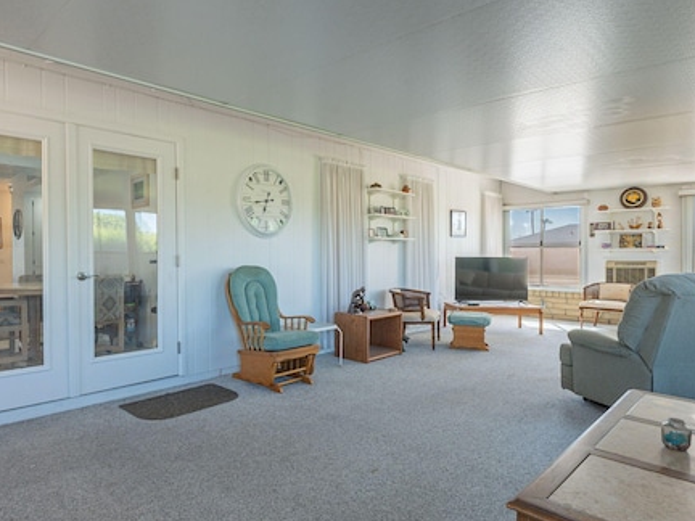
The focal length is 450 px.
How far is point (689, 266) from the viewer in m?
7.87

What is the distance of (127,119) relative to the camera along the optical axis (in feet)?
11.6

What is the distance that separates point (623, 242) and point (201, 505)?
832 centimetres

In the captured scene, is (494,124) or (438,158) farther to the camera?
(438,158)

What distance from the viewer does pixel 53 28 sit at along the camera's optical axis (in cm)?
218

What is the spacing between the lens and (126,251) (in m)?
3.59

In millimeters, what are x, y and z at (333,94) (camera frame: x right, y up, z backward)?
(-121, 1243, -3375)

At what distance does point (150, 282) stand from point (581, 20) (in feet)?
11.3

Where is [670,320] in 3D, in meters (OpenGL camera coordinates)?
(2.04, -0.39, -3.19)

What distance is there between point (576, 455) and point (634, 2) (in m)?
1.94

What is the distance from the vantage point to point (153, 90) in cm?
361

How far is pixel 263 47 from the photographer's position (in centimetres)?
253

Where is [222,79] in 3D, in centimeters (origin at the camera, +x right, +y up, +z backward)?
(-88, 125, -303)

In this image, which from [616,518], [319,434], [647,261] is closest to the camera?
[616,518]

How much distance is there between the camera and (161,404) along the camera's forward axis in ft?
11.1

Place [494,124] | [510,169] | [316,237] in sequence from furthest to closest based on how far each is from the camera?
[510,169] → [316,237] → [494,124]

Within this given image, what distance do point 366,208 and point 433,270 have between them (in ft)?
6.28

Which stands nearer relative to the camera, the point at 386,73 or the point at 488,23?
the point at 488,23

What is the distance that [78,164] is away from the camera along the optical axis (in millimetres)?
3257

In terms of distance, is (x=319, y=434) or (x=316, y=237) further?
(x=316, y=237)

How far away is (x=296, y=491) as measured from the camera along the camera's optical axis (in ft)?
7.32

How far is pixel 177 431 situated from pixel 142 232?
1.73 meters

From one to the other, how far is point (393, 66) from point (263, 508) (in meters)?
2.59
